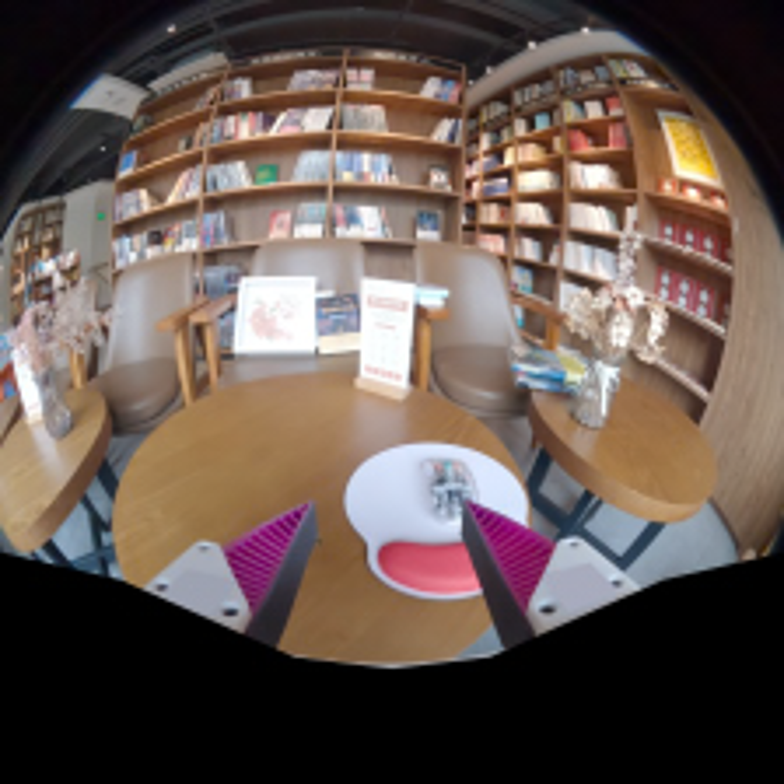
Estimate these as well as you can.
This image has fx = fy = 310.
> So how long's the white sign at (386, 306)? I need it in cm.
approx. 19.5 cm
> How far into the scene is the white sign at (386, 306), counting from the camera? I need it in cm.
approx. 53.7 cm
